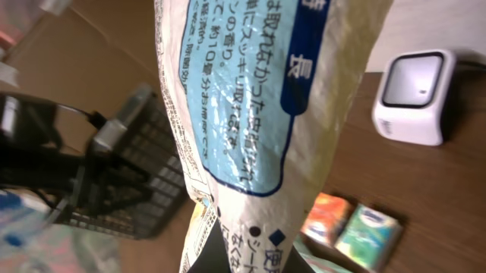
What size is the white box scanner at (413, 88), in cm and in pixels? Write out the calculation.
Physical size ≈ 13.4 cm
Edge pixels: (405, 141), (420, 52)
Size in pixels = √((420 − 405)² + (141 − 52)²) = 90 px
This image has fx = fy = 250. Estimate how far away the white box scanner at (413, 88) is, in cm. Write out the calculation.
Depth = focal length × physical size / size in pixels = 250 × 13.4 / 90 = 37.2 cm
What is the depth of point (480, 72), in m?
0.38
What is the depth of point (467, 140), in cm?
33.7
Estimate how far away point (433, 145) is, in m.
0.36
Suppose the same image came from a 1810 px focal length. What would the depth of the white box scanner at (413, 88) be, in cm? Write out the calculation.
Depth = focal length × physical size / size in pixels = 1810 × 13.4 / 90 = 269.5 cm
